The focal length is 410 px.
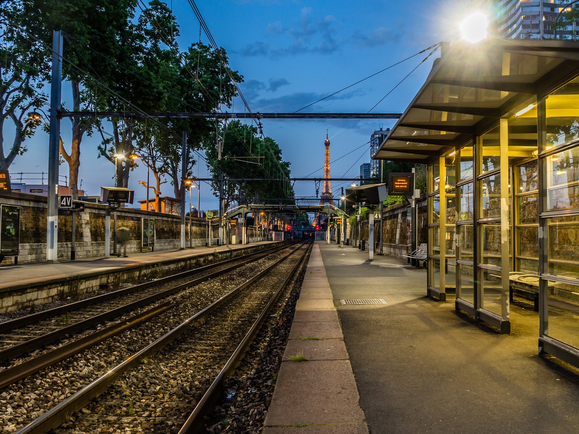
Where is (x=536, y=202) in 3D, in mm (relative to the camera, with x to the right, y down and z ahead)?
(4703, -286, 7796)

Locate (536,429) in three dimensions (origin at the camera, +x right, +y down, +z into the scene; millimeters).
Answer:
(1706, 1467, 2832)

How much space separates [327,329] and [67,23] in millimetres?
20480

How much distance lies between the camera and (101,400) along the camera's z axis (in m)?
4.15

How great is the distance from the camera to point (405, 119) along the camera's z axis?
617cm

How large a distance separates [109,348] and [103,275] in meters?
7.35

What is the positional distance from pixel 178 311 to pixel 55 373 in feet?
13.1

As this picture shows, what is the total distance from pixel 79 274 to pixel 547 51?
11.5m

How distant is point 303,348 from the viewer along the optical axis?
4.90 m

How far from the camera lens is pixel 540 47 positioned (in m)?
3.82

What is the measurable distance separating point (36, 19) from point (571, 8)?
2291 centimetres

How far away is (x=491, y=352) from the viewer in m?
4.61

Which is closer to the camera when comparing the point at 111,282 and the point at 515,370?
the point at 515,370

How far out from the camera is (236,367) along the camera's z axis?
5.14 meters

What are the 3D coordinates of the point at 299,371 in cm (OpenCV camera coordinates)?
(10, 153, 409)

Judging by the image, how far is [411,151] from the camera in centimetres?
789

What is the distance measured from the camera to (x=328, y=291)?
9.57 metres

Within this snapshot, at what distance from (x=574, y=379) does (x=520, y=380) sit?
1.62ft

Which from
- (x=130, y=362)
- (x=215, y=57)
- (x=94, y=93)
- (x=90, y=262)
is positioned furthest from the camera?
(x=215, y=57)

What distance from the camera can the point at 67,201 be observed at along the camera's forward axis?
53.1 feet

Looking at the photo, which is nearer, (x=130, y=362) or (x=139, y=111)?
(x=130, y=362)

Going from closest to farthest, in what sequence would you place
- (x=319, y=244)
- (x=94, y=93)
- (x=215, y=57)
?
(x=94, y=93) → (x=215, y=57) → (x=319, y=244)

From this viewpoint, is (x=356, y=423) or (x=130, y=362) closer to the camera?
(x=356, y=423)
